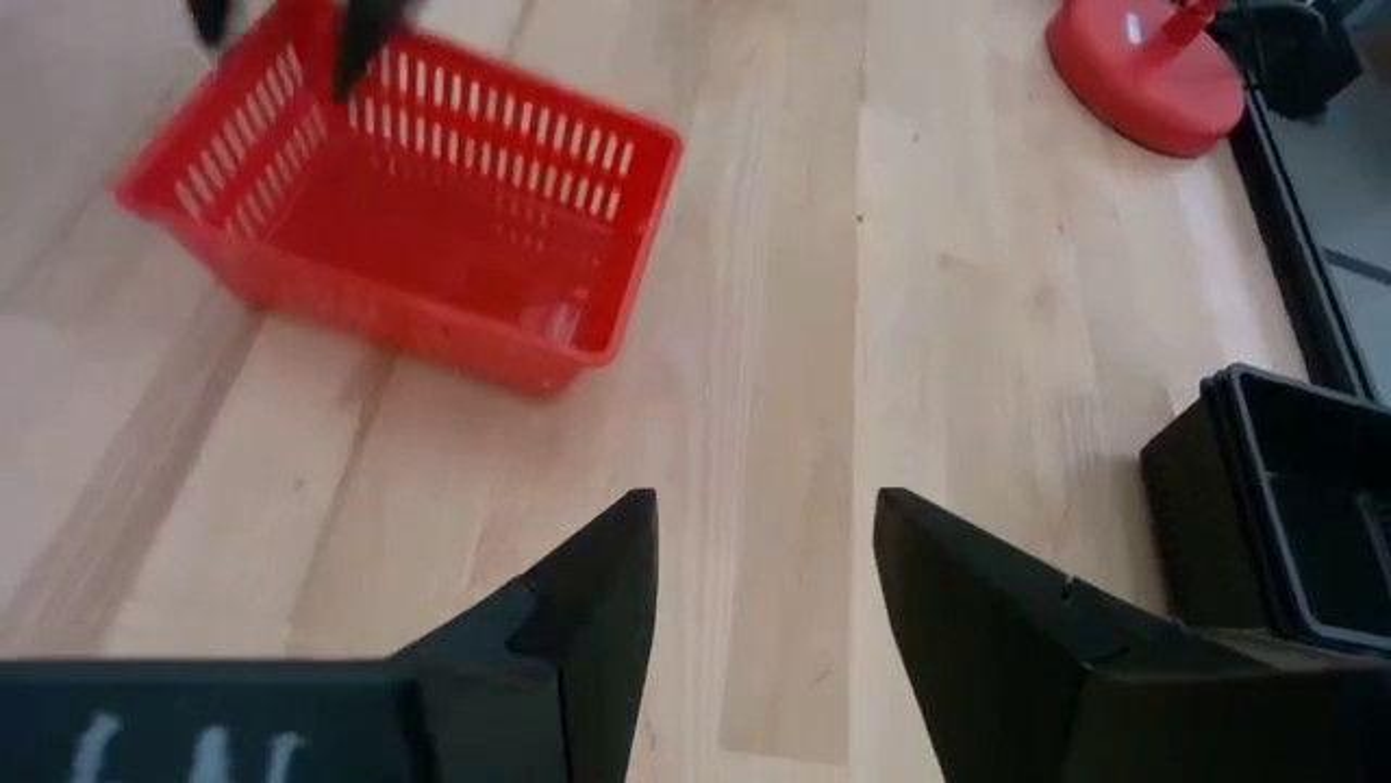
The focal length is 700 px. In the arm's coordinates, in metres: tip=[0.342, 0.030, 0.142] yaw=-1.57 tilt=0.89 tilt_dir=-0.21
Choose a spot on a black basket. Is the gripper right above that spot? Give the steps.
Black basket: pixel (1296, 442)
Where the gripper would land: (620, 662)
Gap right in the picture: about 0.314 m
Gap up in the picture: about 0.106 m
Picture right, in the arm's axes = (cos(yaw), sin(yaw)) = (cos(-1.57), sin(-1.57)) = (0.001, -1.000)
Picture up, in the arm's axes = (-sin(yaw), cos(yaw)) = (1.000, 0.001)
Move = gap right * picture right + gap up * picture up = 0.314 * (0.001, -1.000) + 0.106 * (1.000, 0.001) = (0.106, -0.314) m
Target = tip + move = (0.342, 0.030) + (0.106, -0.314) = (0.448, -0.284) m
Length of the move = sqrt(0.106^2 + (-0.314)^2) = 0.331 m
Lined up (within 0.02 m)? 0.331 >= 0.02, so no
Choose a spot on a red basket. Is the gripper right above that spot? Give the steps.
Red basket: pixel (427, 216)
Where the gripper would land: (620, 662)
Gap right in the picture: about -0.092 m
Gap up in the picture: about 0.170 m
Picture right, in the arm's axes = (cos(yaw), sin(yaw)) = (cos(-1.57), sin(-1.57)) = (0.001, -1.000)
Picture up, in the arm's axes = (-sin(yaw), cos(yaw)) = (1.000, 0.001)
Move = gap right * picture right + gap up * picture up = -0.092 * (0.001, -1.000) + 0.170 * (1.000, 0.001) = (0.170, 0.092) m
Target = tip + move = (0.342, 0.030) + (0.170, 0.092) = (0.512, 0.122) m
Length of the move = sqrt(0.170^2 + 0.092^2) = 0.193 m
Lined up (within 0.02 m)? 0.193 >= 0.02, so no
